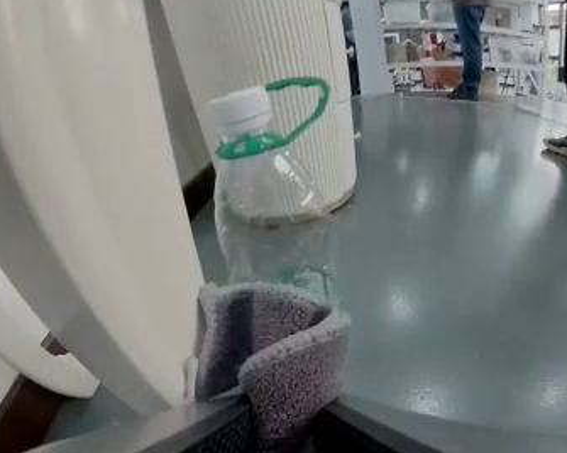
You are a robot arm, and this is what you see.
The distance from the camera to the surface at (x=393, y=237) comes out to 20.7 in.
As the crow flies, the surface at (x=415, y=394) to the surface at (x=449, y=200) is 20.1 in.
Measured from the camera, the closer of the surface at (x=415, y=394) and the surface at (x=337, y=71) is the surface at (x=415, y=394).
